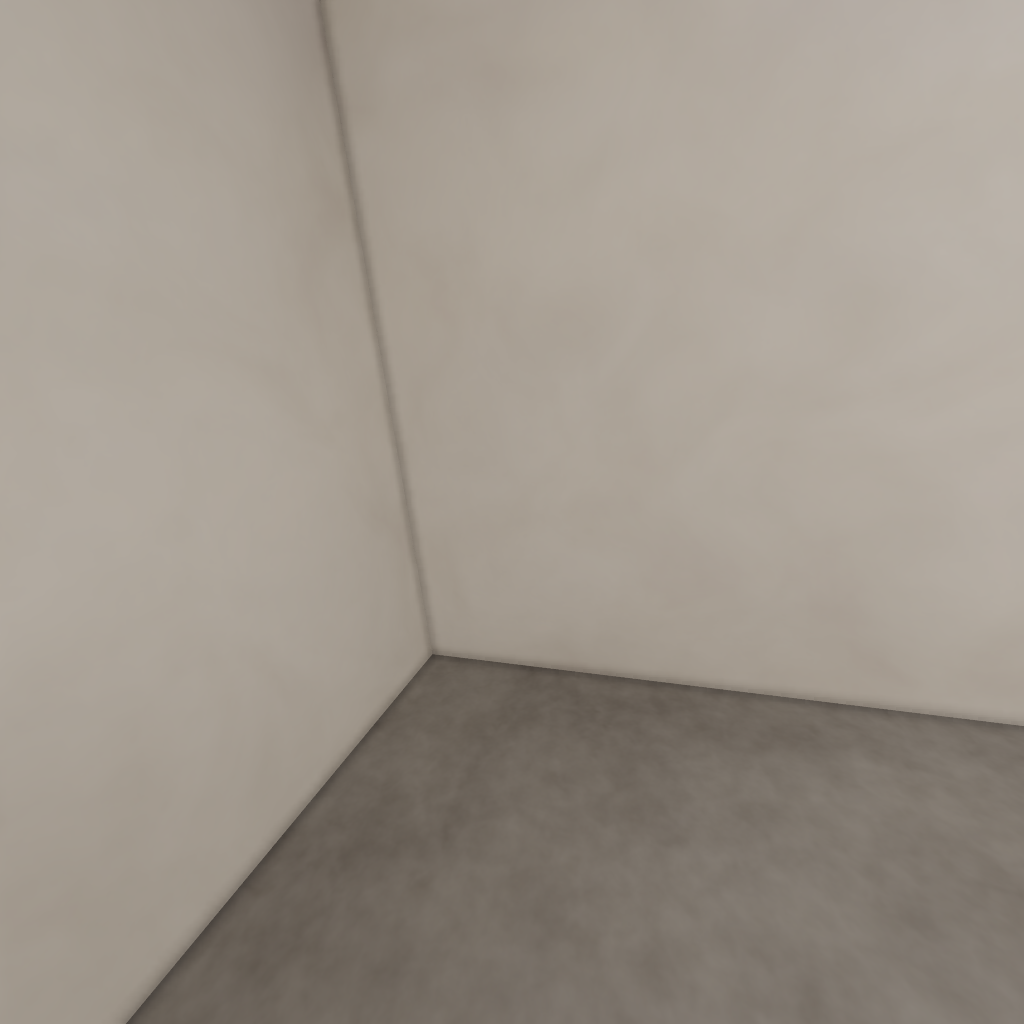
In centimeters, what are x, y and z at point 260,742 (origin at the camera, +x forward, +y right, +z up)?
(94.3, -53.8, -49.3)

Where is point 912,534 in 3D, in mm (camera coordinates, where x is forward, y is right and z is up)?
(1033, 938, -53)

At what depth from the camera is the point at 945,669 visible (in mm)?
1094

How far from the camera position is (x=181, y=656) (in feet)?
2.60

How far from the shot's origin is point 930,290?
899mm

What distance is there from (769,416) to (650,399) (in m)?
0.28

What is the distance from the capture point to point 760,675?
125.0 cm

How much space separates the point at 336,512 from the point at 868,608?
138.1 centimetres

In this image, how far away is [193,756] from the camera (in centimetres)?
81.1

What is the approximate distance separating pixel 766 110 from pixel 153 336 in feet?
4.10

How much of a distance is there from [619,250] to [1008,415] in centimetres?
89.5

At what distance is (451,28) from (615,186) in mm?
538

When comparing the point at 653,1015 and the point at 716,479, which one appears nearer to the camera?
the point at 653,1015

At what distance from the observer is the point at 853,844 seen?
0.86 metres

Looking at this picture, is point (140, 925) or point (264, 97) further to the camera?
point (264, 97)

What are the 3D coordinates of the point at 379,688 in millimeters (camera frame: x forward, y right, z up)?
(1330, -400, -533)

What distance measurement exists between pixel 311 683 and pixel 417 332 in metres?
0.98

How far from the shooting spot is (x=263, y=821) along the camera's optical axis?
95.0 cm

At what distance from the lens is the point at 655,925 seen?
76.4 centimetres

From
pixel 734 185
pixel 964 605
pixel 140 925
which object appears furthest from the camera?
pixel 964 605

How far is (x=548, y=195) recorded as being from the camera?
1.07 m

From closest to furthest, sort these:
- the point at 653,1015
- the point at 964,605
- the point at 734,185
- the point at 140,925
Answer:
1. the point at 653,1015
2. the point at 140,925
3. the point at 734,185
4. the point at 964,605

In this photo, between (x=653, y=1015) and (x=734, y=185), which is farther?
(x=734, y=185)
